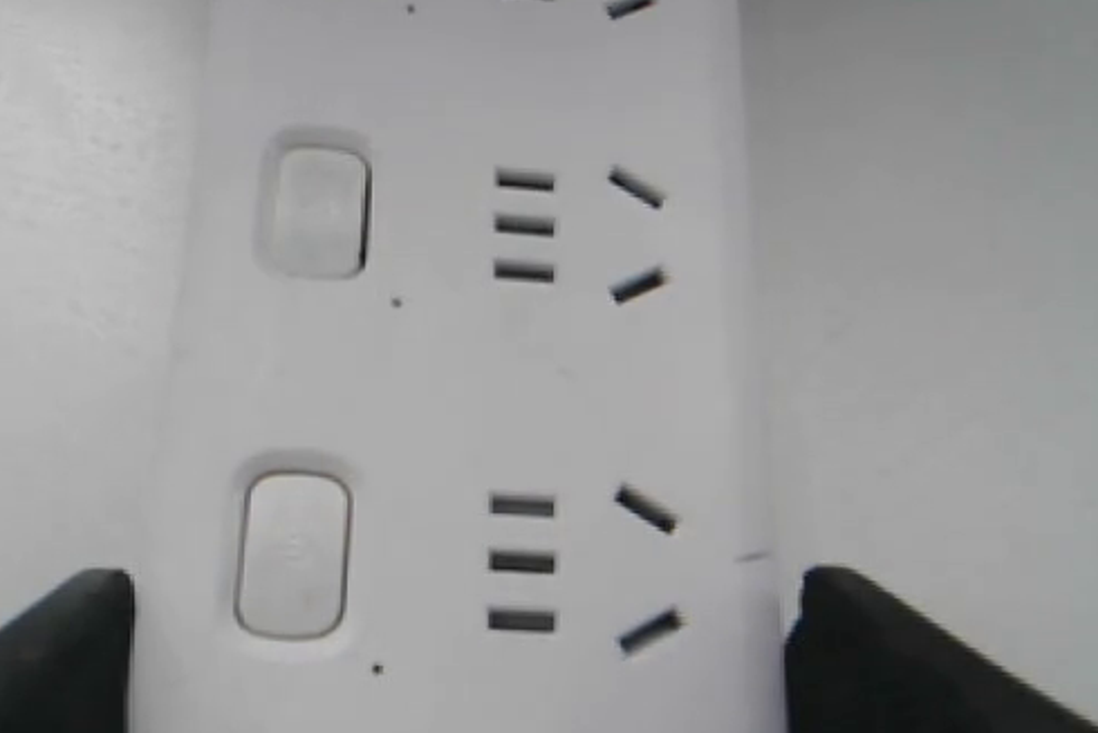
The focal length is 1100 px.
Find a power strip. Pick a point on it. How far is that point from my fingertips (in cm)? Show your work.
Where the fingertips would meet: at (475, 694), depth ≈ 12.0 cm
Power strip: at (460, 642), depth ≈ 11.3 cm
Ahead = object depth − fingertip depth = 11.3 − 12.0 = -0.7 cm
Right of the fingertips ≈ -0.2 cm
Down from the fingertips ≈ -0.7 cm
Total distance = √(ahead² + right² + down²) = √((-0.7)² + (-0.2)² + (-0.7)²) = 1.0 cm
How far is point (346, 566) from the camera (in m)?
0.114
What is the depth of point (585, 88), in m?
0.136
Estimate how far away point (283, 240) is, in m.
0.125
